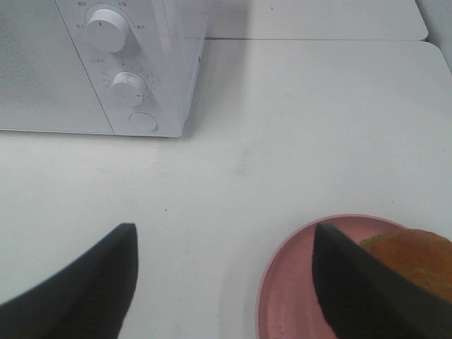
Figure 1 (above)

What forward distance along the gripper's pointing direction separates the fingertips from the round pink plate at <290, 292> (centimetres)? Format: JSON {"estimate_cm": 18.0}
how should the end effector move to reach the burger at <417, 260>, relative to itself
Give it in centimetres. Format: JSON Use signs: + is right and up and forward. {"right_cm": 14.5, "up_cm": -9.6, "forward_cm": 11.6}
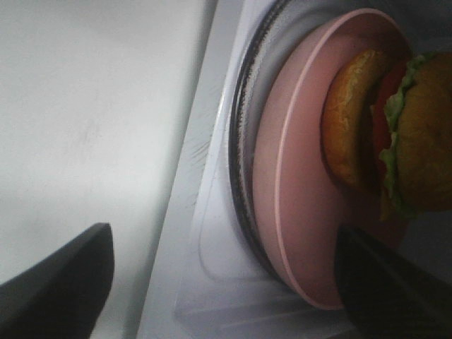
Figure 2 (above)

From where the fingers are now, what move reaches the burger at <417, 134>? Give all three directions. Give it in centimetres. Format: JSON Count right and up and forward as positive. {"right_cm": 12.2, "up_cm": 0.5, "forward_cm": 10.9}
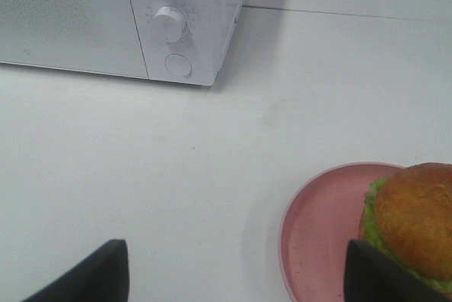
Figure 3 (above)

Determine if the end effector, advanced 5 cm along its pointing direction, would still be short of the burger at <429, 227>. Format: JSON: {"estimate": true}
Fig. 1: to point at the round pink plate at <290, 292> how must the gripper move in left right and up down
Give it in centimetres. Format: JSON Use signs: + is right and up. {"right_cm": 6.8, "up_cm": -18.2}
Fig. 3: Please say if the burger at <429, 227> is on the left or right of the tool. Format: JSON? {"estimate": "right"}
